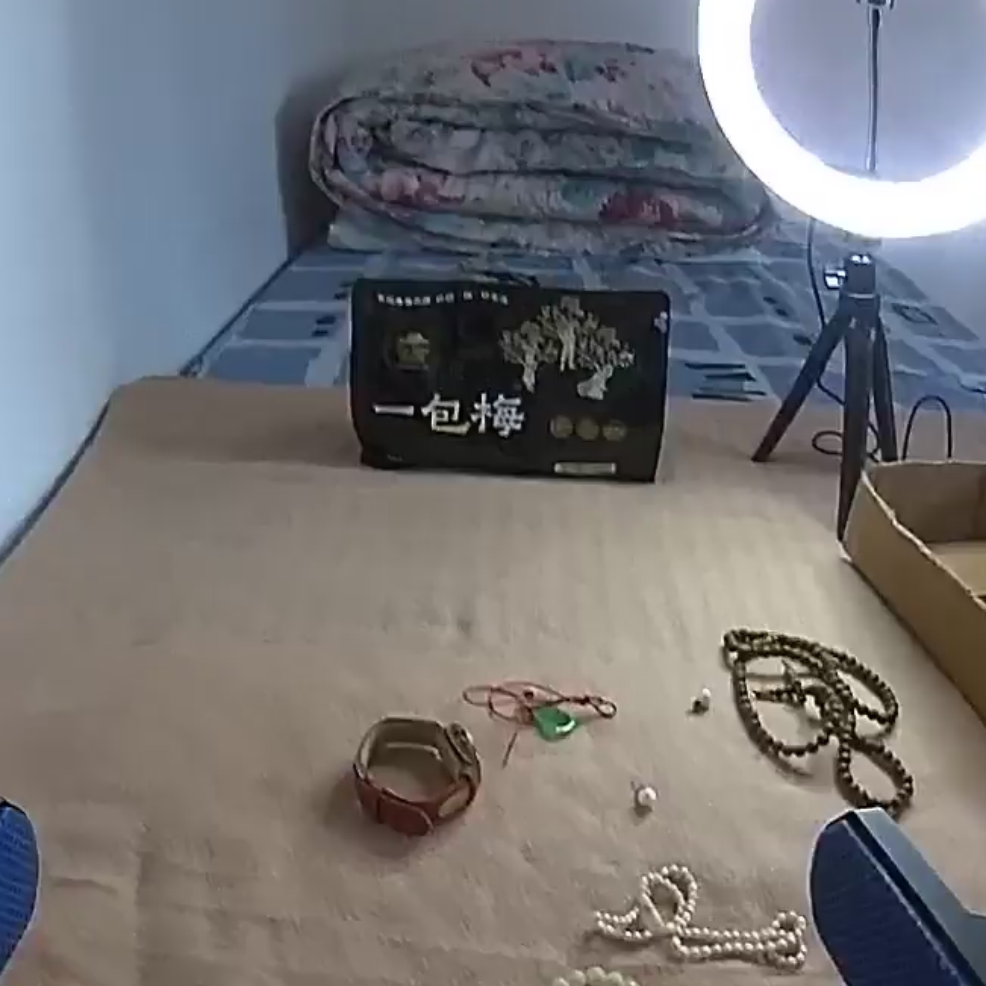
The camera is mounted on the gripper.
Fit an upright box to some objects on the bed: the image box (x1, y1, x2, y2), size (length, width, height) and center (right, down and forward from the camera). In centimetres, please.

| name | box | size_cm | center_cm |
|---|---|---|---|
| brown leather watch | [353, 716, 482, 838] | [5.6, 5.2, 1.8] | [-3.4, 12.9, 41.1] |

